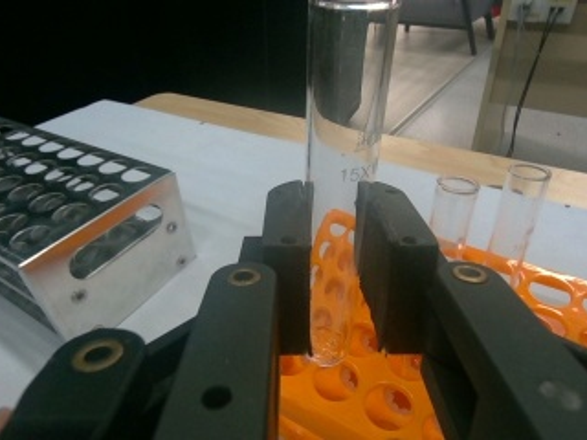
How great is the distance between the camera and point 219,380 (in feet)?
0.165

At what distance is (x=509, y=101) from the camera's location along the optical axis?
1342 millimetres

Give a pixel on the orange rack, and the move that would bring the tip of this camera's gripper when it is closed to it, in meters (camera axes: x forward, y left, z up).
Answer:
[347, 385], offset (0.046, -0.010, -0.060)

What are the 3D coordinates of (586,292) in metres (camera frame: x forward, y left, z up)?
(0.183, -0.138, -0.034)

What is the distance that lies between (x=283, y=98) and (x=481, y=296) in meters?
1.498

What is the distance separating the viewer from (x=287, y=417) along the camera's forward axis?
16.4 centimetres

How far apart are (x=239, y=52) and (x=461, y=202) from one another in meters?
1.333

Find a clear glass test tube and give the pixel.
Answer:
(342, 173)

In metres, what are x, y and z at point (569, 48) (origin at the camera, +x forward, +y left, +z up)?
(1.170, -0.834, 0.518)

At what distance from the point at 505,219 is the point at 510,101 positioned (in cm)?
141.3

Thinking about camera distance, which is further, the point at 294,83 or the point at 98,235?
the point at 294,83

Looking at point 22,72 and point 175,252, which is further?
point 22,72

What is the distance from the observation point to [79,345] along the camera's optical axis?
0.191 feet

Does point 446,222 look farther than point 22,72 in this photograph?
No

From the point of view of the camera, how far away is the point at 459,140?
1.878 m

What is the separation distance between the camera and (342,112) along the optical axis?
72 millimetres

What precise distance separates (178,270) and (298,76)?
1308 millimetres

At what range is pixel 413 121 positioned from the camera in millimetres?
2082

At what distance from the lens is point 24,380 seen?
22.4 centimetres
